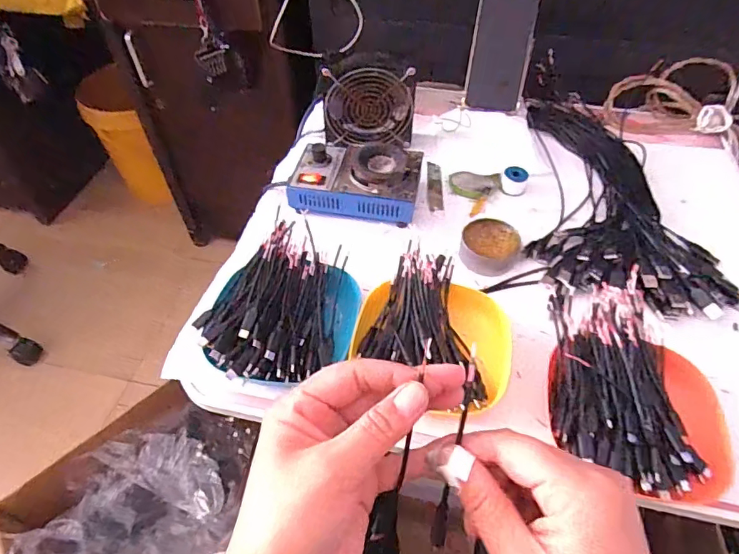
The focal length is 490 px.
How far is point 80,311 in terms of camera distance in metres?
1.136

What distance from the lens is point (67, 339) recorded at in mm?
1075

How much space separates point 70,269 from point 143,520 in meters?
0.770

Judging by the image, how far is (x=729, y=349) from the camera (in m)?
0.465

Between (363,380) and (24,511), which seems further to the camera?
(24,511)

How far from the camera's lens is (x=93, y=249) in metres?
1.255

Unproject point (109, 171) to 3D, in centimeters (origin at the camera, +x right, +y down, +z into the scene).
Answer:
(-72.6, -29.5, 136.6)

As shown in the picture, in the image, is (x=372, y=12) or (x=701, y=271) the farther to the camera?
(x=372, y=12)

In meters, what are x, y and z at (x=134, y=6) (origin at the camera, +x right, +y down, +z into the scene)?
(-0.389, -0.448, 0.811)

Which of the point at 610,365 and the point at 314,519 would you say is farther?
the point at 610,365

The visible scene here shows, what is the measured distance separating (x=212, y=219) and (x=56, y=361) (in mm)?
445

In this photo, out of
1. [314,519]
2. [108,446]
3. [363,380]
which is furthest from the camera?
[108,446]

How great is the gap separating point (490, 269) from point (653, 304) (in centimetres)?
16.2

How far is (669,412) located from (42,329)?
118.3 cm

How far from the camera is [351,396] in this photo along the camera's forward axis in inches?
10.08

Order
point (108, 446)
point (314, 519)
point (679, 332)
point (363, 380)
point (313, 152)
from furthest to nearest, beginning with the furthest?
point (108, 446)
point (313, 152)
point (679, 332)
point (363, 380)
point (314, 519)

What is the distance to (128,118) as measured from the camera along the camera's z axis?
3.849 ft

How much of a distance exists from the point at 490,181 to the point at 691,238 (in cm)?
23.4

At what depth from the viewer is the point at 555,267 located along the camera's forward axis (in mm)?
523

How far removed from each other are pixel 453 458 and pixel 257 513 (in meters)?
0.096

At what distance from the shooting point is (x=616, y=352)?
413 millimetres

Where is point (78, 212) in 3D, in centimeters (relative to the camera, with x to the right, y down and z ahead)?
(-78.8, -17.5, 132.5)

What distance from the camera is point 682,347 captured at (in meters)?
0.463
